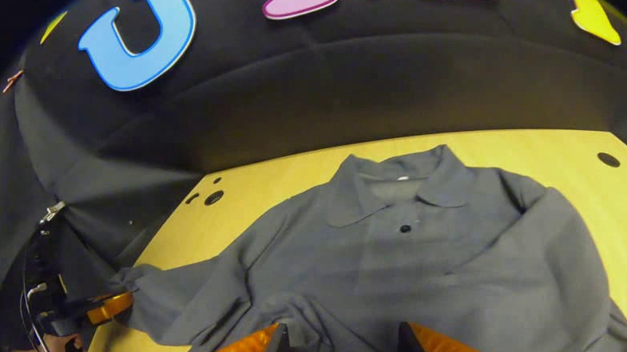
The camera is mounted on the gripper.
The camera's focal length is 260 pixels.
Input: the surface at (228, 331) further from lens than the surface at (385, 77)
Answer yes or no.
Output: no
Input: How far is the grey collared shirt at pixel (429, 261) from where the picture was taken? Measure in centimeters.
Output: The camera is 23.0 centimetres from the grey collared shirt at pixel (429, 261).
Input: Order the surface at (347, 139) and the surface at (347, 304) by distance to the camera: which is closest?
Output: The surface at (347, 304) is the nearer one.
